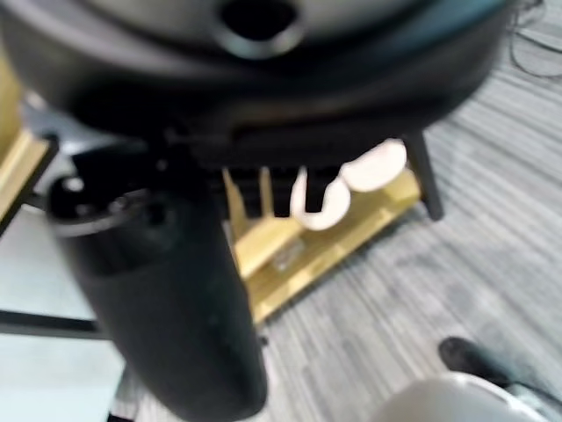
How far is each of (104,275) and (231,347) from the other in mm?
36

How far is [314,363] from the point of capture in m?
0.637

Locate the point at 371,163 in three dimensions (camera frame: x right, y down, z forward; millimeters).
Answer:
(128, -79, 374)

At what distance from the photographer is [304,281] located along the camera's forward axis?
2.066ft

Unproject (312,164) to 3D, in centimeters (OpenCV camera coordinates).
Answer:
(0.8, -1.3, 6.5)

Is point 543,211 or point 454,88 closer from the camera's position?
point 454,88

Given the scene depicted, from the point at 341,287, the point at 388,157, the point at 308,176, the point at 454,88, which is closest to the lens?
the point at 454,88

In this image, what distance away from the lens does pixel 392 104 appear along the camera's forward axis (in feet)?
0.166

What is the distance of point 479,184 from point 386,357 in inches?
15.98

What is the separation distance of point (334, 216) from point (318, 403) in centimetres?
46.8

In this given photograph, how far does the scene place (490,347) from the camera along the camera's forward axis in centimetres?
45.3

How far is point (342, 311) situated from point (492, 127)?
52.4 centimetres

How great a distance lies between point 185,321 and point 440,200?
1.974 feet

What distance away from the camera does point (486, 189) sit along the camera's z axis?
0.541m

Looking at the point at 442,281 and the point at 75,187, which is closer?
the point at 75,187

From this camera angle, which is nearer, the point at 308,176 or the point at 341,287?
the point at 308,176

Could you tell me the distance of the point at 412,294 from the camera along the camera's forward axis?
1.831ft

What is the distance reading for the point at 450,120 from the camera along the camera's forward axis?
0.639m

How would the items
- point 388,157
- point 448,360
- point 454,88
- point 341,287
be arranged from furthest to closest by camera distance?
point 341,287 > point 448,360 > point 388,157 > point 454,88

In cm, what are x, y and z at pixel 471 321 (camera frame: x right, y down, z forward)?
(34.8, 18.7, 48.3)

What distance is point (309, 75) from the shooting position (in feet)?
0.149

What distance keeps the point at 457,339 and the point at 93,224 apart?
0.606 meters

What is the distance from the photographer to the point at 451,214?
566 mm
